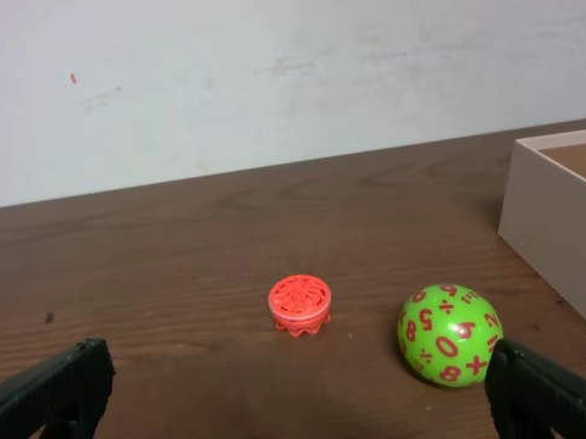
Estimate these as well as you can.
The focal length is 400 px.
Query: Relative to the ball at (451, 331), is the gripper on the right or the left in this photo?
A: left
B: right
Result: A: left
Query: Is the straight-line separation between the orange disc at (298, 298) and the gripper's fingertips at most 300 millimeters?
A: No
B: Yes
Result: B: Yes
